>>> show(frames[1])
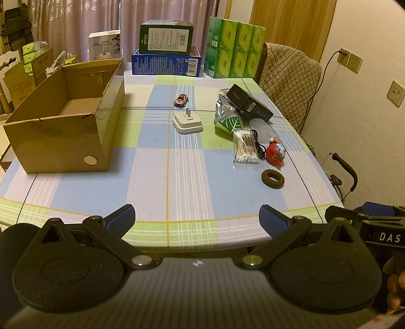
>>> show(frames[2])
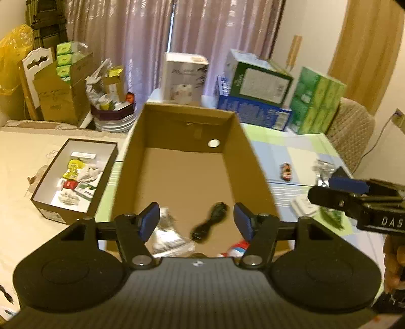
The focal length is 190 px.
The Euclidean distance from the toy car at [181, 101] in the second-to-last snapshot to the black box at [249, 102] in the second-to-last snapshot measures 20.1 cm.
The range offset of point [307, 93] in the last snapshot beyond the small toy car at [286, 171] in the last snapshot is 9.8 cm.
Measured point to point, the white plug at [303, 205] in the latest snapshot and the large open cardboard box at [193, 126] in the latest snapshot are 32.3 cm apart.
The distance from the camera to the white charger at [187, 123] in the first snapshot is 44.0 cm.
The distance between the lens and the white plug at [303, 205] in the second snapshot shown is 38.1 cm.
